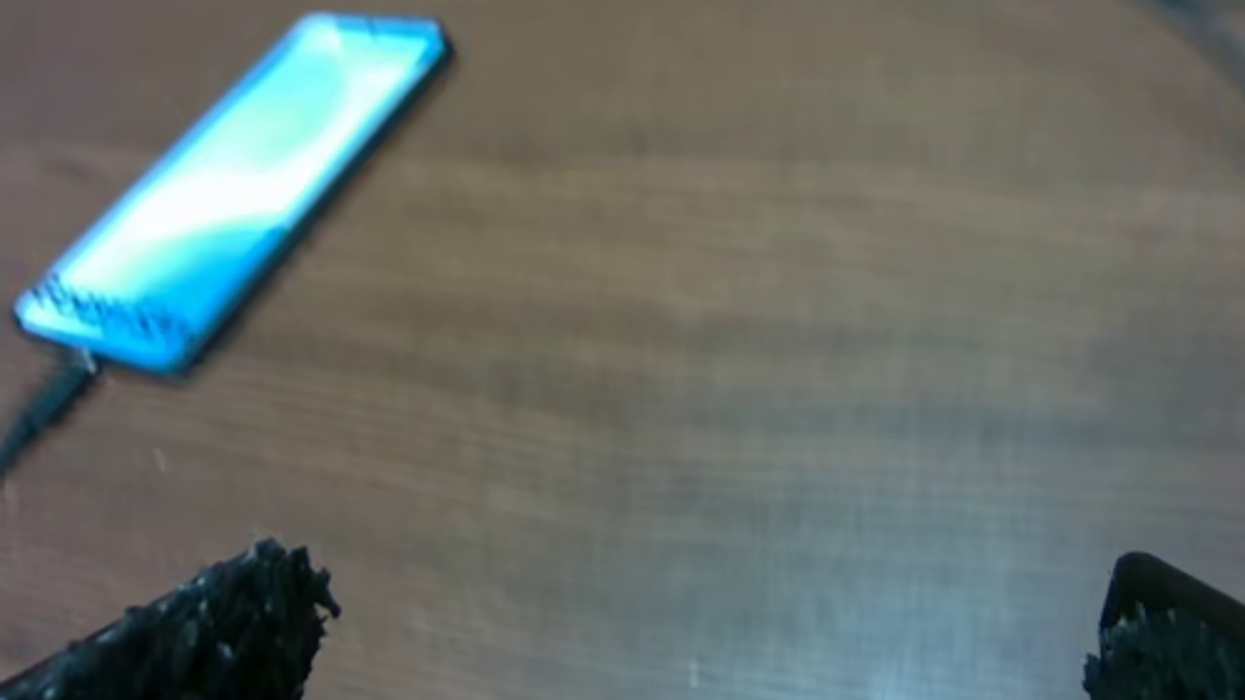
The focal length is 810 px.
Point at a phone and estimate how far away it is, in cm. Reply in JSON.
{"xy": [138, 295], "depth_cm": 24.5}
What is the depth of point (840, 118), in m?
0.254
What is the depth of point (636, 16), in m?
0.308
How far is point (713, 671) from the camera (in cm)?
16.0
